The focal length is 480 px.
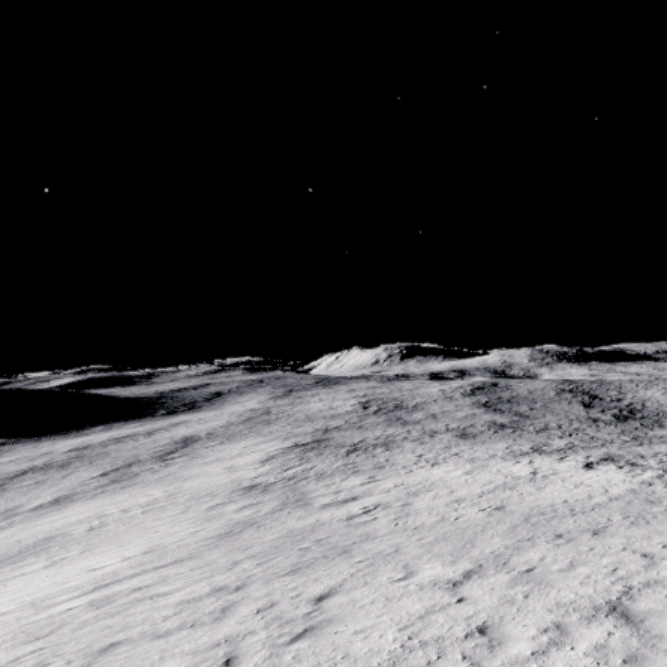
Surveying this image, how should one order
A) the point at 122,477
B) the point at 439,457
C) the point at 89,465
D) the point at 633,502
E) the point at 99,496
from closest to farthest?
the point at 633,502, the point at 439,457, the point at 99,496, the point at 122,477, the point at 89,465

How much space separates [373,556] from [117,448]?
64.6 metres

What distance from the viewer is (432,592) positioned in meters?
9.00

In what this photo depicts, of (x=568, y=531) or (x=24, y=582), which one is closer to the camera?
(x=568, y=531)

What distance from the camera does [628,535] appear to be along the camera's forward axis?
1053 centimetres

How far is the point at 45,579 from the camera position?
63.1ft

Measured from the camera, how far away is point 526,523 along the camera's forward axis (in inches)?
522

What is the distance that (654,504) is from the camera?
1323 cm

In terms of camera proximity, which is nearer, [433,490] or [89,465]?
[433,490]

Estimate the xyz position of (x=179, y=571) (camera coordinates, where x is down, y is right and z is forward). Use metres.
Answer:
(7.38, -4.61, 14.69)

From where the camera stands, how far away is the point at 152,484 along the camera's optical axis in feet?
147

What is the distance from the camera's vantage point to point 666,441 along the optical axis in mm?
37251

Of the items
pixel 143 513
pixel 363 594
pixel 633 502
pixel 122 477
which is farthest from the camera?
pixel 122 477

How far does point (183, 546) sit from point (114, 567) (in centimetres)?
244

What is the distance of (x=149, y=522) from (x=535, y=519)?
23834mm

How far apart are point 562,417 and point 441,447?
23928 millimetres

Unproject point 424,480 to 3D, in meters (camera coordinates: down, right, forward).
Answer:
(8.64, 5.37, 26.65)

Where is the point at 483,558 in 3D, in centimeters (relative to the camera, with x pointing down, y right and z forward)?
(537, 356, 1064)

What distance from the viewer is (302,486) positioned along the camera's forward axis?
31852mm

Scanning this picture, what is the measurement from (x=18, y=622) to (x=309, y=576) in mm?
7784

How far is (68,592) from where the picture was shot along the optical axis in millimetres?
15298

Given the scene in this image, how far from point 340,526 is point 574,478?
1115 cm
